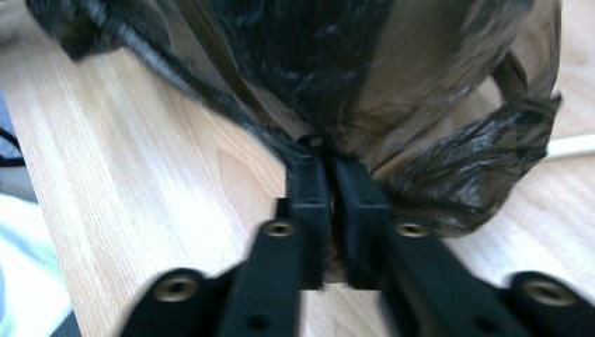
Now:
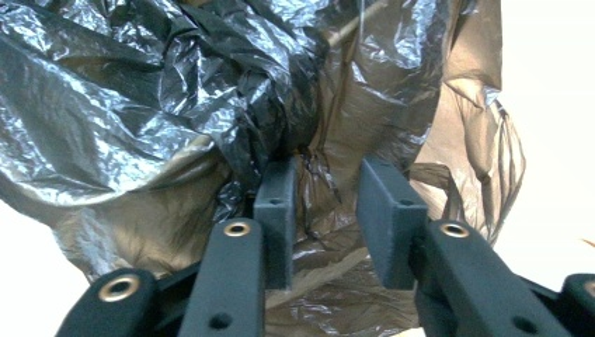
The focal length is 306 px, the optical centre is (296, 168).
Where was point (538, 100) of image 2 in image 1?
out of view
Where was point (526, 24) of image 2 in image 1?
out of view
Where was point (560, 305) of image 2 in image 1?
on the gripper
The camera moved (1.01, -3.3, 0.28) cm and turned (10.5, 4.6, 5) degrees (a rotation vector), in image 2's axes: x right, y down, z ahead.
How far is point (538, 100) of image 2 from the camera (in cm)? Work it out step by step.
Match in image 1: out of view, so can't triangulate
Estimated depth: about 23.4 cm
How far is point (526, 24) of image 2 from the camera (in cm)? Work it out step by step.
Match in image 1: out of view, so can't triangulate
Estimated depth: about 27.7 cm
